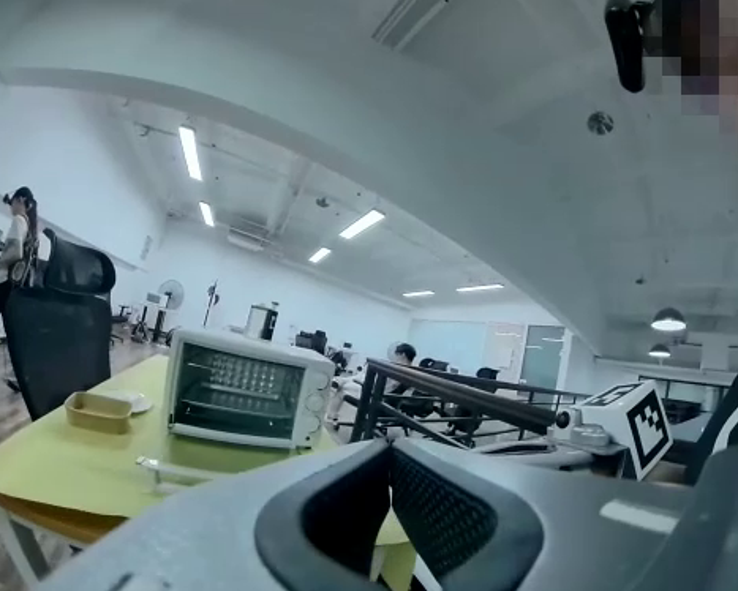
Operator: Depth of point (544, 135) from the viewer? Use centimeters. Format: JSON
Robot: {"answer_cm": 162.7}
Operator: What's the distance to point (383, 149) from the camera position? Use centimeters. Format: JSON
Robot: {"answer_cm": 147.6}
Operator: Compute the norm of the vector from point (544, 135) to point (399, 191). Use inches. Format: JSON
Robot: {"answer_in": 59.9}
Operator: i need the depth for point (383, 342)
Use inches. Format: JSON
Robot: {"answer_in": 251.7}
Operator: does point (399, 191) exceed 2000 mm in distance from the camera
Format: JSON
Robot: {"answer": false}
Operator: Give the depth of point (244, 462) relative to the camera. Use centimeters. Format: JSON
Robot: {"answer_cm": 45.8}
